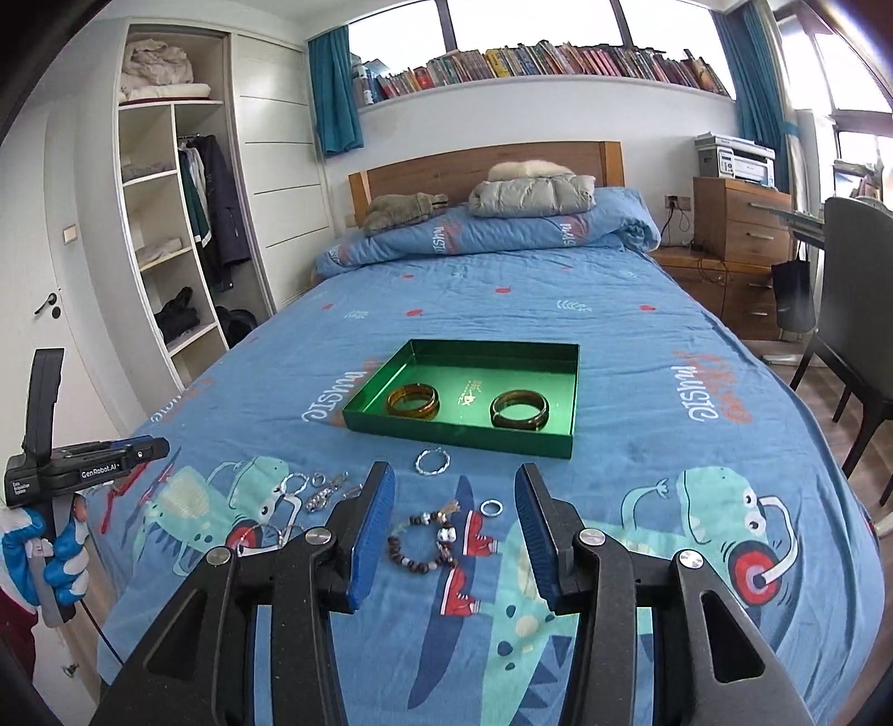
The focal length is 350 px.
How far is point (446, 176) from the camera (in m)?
1.661
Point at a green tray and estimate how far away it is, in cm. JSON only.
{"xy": [466, 371], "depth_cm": 54.8}
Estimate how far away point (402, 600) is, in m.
0.252
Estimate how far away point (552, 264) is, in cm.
110.7
